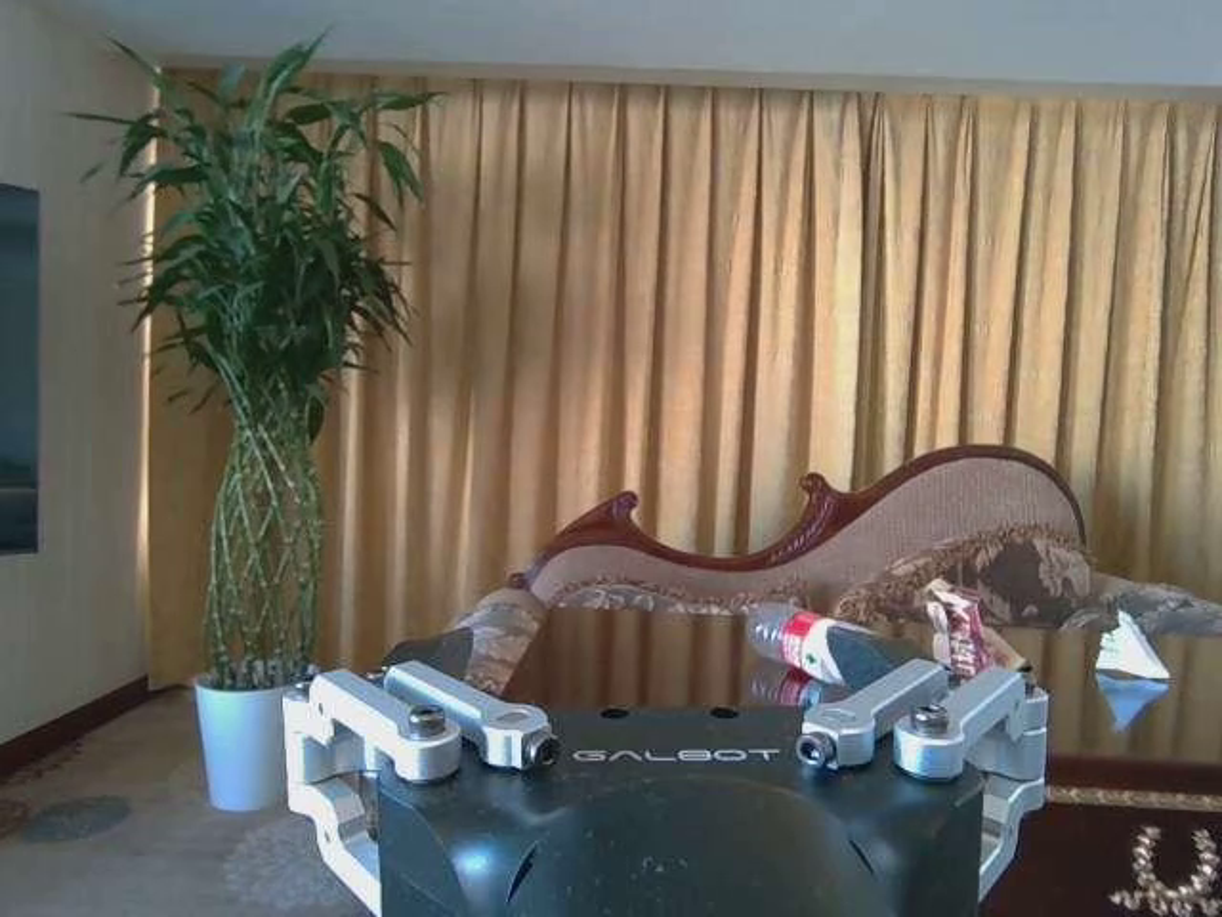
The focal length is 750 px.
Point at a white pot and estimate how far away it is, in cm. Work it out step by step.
Position in the image: (239, 721)
Edges: (237, 811), (242, 690)
Size in pixels = √((242 - 237)² + (811 - 690)²) = 121 px
Physical size ≈ 34.4 cm
Distance = focal length · physical size / size in pixels = 750 · 34.4 / 121 = 213.2 cm
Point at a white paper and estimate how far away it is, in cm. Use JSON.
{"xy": [1127, 650], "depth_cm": 85.5}
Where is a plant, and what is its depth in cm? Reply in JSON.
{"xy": [277, 295], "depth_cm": 201.2}
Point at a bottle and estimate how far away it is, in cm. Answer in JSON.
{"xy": [791, 635], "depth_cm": 81.4}
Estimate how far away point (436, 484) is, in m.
2.816
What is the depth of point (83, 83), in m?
2.413
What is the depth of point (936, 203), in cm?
276.9
